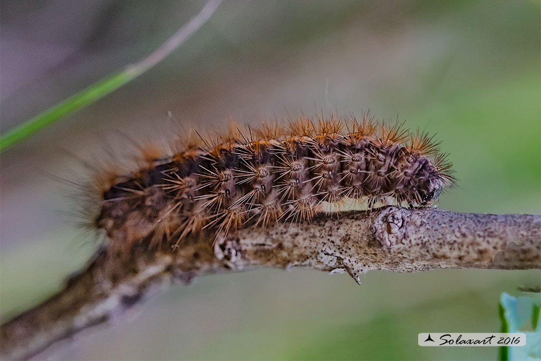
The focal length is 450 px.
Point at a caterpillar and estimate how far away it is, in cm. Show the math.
Pixel: (269, 179)
Opposite edges: (101, 203), (444, 154)
Span in the image = √((444 - 101)² + (203 - 154)²) = 346 px
Real span ≈ 3.1 cm
Depth = focal length · real span / span in the image = 450 · 3.1 / 346 = 4.0 cm
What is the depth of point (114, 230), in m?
0.04
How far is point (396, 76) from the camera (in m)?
0.06
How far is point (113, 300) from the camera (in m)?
0.04
